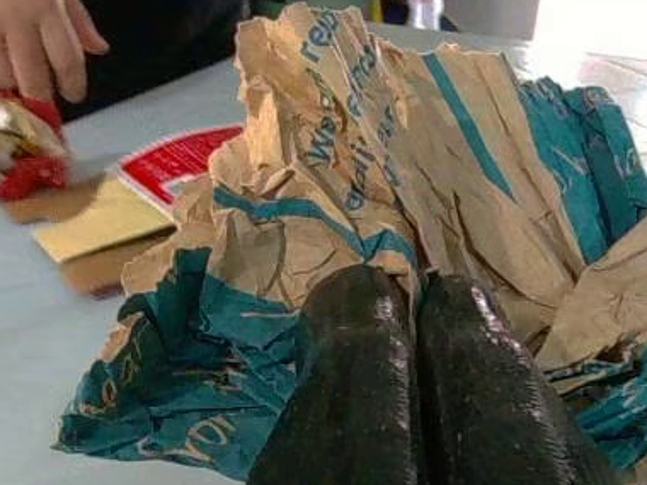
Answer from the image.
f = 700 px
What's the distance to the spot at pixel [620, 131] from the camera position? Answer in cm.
About 14.9 cm
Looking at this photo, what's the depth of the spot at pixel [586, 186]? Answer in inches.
About 5.6 in
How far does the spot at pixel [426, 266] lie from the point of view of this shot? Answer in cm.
About 11.4 cm
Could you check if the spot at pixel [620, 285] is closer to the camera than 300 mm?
Yes
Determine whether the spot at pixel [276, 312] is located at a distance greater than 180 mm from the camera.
No
